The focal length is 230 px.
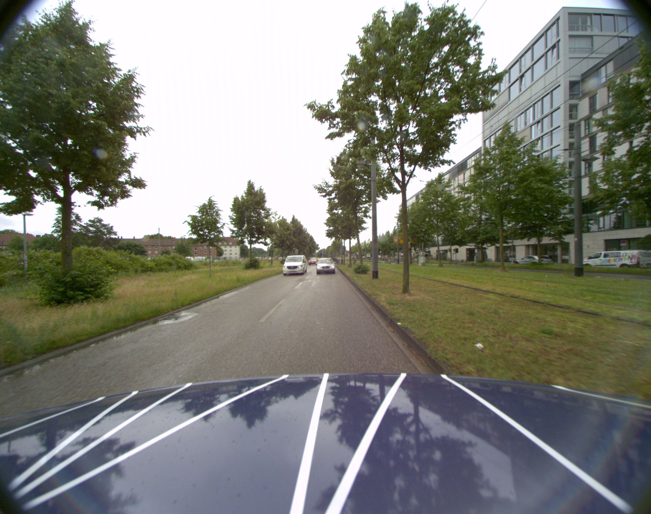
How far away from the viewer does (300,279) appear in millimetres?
17116

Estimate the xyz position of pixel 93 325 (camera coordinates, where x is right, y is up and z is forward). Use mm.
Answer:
(-5488, -1555, 5369)

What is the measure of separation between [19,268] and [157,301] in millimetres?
14989

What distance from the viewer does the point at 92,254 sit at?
1939 cm

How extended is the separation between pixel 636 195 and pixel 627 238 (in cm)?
1927

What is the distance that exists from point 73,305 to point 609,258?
39248 mm

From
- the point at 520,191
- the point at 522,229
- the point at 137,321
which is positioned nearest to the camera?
the point at 137,321

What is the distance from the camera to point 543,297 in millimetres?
8000

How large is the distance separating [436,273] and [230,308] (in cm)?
1615

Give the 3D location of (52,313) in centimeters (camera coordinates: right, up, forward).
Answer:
(-850, -168, 708)

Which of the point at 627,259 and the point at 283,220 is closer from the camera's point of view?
the point at 627,259

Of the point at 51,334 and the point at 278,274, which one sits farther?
the point at 278,274

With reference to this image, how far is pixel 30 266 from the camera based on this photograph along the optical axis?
48.6ft

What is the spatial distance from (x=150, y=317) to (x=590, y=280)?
20.0 meters

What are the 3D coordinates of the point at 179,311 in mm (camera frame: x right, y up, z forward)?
(-4860, -1708, 7533)

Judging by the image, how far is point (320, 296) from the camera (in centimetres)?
980

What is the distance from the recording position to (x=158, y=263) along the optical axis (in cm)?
2591

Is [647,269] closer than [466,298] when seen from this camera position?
No

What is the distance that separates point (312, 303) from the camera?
8316 millimetres

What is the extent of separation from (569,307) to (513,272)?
14.7 m

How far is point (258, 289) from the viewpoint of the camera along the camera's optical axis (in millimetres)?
12713

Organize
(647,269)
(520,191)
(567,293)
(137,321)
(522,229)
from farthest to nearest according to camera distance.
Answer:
(522,229) → (647,269) → (520,191) → (567,293) → (137,321)

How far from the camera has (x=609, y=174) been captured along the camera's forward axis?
19092mm
